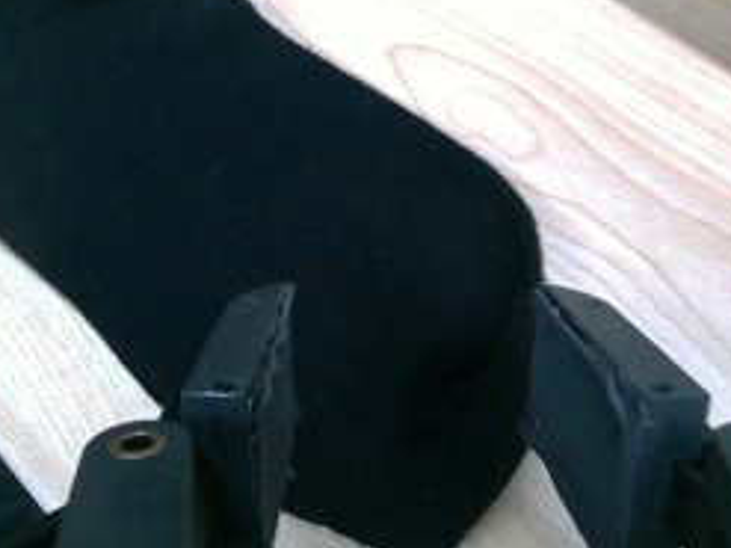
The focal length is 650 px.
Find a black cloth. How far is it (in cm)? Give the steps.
Position in the image: (190, 170)
Edges: (98, 328), (321, 63)
Apparent size = sqrt((321 - 98)**2 + (328 - 63)**2) = 346 px
True size ~ 8.2 cm
Distance from the camera = focal length * true size / apparent size = 650 * 8.2 / 346 = 15.4 cm
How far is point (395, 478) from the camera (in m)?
0.129
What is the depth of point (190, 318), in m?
0.144
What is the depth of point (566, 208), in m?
0.142
